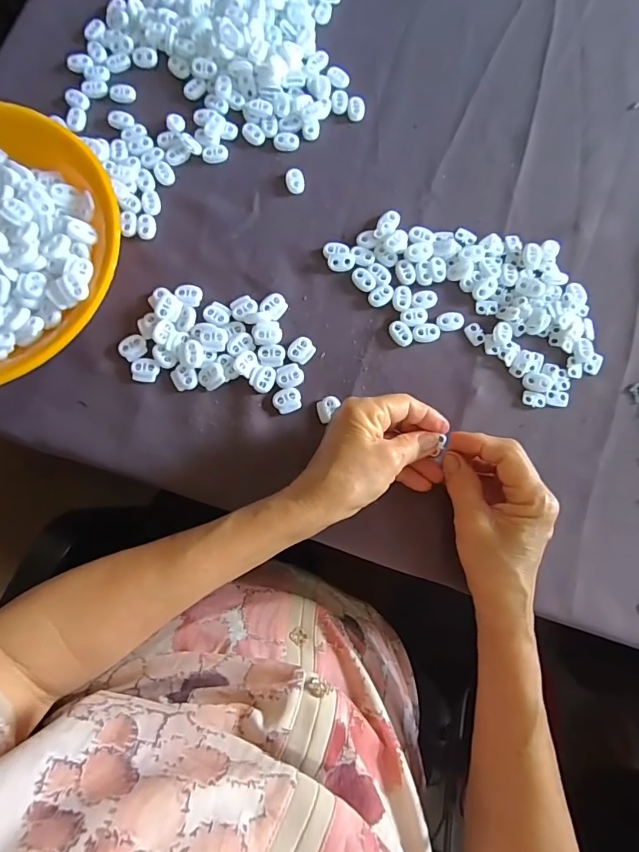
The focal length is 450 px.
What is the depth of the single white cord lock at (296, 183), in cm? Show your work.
Edges: (295, 168), (295, 195)
True size ≈ 2.4 cm
Size in the image = 195 - 168 = 27 px
Distance = focal length · true size / size in the image = 450 · 2.4 / 27 = 40.0 cm
